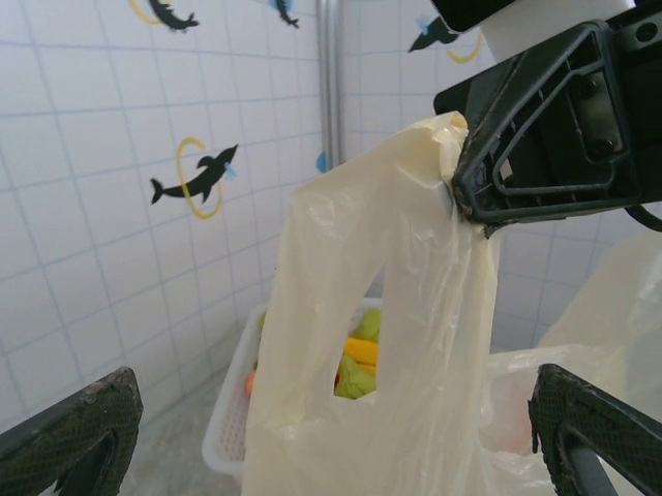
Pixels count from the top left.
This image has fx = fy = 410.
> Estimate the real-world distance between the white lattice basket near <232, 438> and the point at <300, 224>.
Around 0.43 metres.
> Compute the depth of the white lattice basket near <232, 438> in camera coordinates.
I'd estimate 0.48 metres.
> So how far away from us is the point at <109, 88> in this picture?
0.50 metres, roughly.
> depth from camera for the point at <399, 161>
The depth is 0.12 metres.
